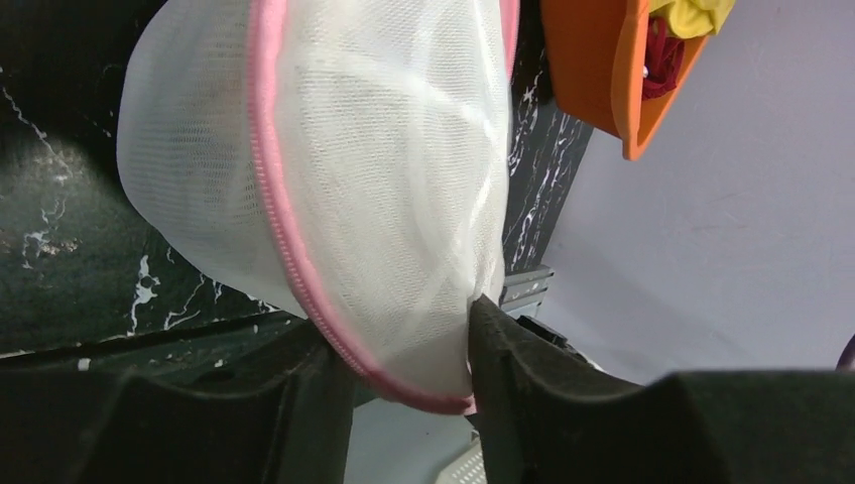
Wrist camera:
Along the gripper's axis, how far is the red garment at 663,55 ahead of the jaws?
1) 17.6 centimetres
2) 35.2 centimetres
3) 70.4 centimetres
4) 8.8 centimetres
2
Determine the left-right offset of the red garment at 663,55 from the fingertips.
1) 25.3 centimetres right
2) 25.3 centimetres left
1
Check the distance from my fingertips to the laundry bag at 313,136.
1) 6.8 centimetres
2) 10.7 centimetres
1
